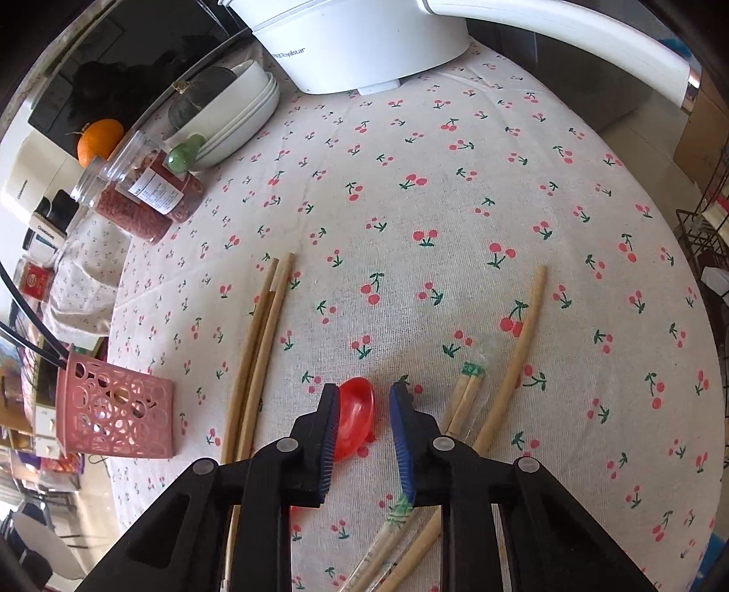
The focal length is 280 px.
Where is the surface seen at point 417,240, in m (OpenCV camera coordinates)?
(0.028, -0.044, 0.150)

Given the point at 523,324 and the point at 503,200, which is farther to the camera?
the point at 503,200

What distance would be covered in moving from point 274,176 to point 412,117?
0.424ft

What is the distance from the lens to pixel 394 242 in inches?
6.10

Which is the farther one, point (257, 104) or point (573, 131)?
point (257, 104)

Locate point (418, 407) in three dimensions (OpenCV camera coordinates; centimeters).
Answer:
(2.4, 4.0, 12.4)

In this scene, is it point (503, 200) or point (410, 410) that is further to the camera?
point (503, 200)

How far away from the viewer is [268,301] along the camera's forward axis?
170 millimetres

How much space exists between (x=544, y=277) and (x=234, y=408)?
0.186 metres

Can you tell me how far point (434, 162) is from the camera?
0.162 m

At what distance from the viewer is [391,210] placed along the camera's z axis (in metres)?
0.162

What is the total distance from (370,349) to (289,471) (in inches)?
3.10

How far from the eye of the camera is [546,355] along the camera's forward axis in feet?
0.355

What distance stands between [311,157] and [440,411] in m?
0.216

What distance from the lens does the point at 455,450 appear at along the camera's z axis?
77 mm

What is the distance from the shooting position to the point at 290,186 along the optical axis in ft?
0.669

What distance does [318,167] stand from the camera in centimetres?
19.9

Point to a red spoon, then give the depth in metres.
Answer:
(358, 410), 0.124 metres
